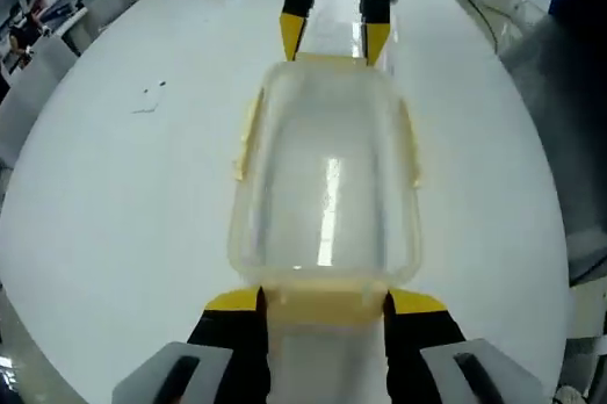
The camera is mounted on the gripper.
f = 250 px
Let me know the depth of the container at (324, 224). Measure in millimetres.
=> Close to 197 mm.
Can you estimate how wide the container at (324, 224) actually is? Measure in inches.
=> Maybe 6.4 in.
